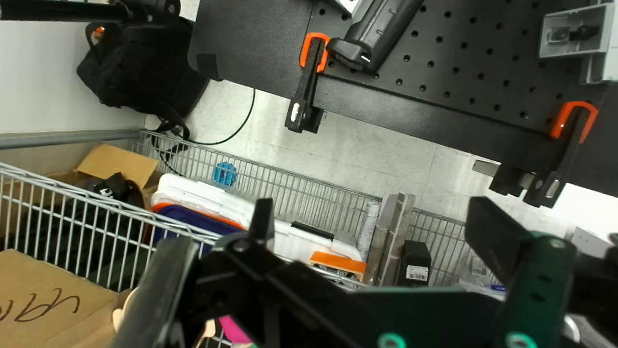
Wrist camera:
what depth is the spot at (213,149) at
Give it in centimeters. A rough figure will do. 117 cm
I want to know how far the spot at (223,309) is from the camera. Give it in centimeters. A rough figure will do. 12 cm
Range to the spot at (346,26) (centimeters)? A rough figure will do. 37 cm
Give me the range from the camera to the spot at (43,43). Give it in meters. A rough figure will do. 0.83 m
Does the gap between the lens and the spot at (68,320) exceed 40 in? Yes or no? no
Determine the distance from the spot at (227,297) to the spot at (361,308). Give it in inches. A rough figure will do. 2 in
